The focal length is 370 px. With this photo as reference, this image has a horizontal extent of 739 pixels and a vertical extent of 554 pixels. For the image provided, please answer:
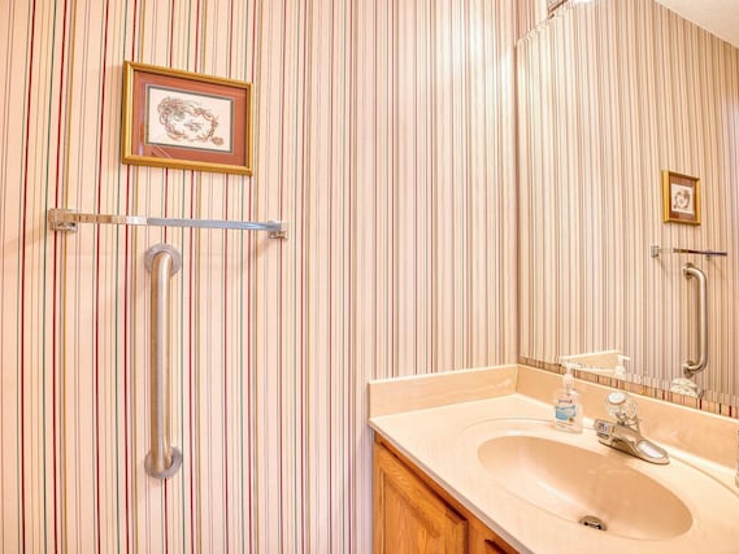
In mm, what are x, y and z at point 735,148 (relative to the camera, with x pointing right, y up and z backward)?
(764, 268, -738)

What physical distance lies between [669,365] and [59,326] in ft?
4.48

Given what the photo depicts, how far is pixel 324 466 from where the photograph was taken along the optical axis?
98cm

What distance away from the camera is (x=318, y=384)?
38.3 inches

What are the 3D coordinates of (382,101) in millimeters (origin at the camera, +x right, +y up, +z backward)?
(39, 505, -1051)

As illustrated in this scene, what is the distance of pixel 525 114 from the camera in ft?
4.00

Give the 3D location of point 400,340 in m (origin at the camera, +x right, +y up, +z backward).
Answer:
(0.09, -0.19, -1.06)

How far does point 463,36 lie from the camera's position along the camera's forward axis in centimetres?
116

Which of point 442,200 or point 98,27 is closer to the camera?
point 98,27

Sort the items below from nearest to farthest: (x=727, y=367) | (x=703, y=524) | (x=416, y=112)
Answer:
(x=703, y=524), (x=727, y=367), (x=416, y=112)

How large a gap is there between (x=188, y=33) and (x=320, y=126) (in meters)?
0.36

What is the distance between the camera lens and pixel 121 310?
0.82 m

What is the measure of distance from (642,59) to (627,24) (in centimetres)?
12

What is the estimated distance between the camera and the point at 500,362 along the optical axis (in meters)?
1.21

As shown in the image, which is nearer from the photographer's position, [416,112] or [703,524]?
[703,524]

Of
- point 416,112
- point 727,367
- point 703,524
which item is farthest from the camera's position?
point 416,112

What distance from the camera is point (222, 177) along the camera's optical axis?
90cm

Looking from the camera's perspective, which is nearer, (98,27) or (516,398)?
(98,27)

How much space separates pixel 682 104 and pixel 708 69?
7 centimetres

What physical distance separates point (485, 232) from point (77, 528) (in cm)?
126

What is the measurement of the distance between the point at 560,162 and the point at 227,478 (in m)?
1.27

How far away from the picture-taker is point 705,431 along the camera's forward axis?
2.47 feet

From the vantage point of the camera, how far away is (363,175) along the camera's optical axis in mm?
1026
